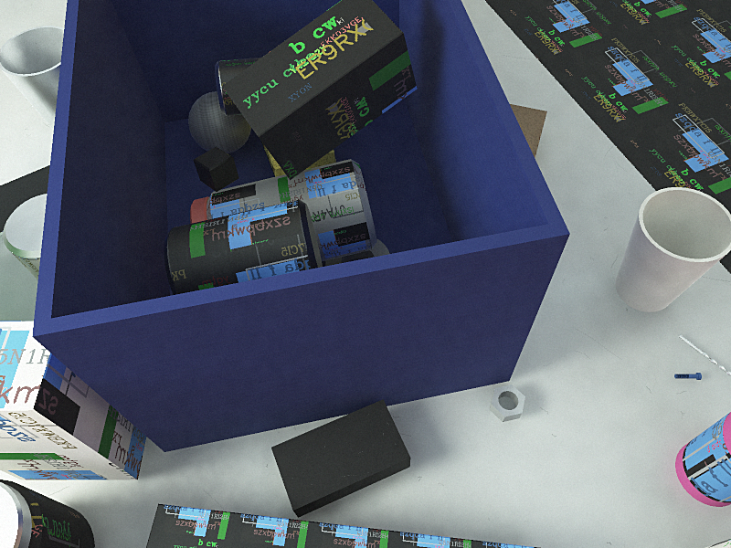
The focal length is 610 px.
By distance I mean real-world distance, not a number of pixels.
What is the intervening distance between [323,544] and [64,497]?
0.753 feet

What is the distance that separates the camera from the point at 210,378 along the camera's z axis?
41.2cm

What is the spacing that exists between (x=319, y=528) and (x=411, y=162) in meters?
0.394

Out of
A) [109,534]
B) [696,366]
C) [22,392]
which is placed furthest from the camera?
[696,366]

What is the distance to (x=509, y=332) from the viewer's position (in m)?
0.446

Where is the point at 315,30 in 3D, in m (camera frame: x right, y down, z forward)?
(-0.039, -0.193, 0.485)

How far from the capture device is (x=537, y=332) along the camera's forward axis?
21.91 inches

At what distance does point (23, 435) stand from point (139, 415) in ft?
0.240

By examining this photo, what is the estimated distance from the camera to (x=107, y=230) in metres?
0.449

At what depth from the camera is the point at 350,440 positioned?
19.03 inches

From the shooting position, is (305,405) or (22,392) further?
(305,405)

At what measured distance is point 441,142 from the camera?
0.575 metres

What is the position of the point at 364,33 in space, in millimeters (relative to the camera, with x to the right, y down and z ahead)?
(-1, -186, 473)

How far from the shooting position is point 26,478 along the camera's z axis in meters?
0.500

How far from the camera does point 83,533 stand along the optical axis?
1.504 ft

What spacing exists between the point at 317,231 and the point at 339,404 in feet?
0.477

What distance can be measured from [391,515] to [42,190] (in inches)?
19.64

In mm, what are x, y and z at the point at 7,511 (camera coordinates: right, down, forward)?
(-227, 150, 388)

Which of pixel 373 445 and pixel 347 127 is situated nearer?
pixel 373 445

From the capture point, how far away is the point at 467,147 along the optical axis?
490 mm

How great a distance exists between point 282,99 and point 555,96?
0.383m

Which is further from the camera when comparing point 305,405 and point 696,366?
point 696,366

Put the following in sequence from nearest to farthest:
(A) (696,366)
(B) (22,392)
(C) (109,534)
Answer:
(B) (22,392), (C) (109,534), (A) (696,366)
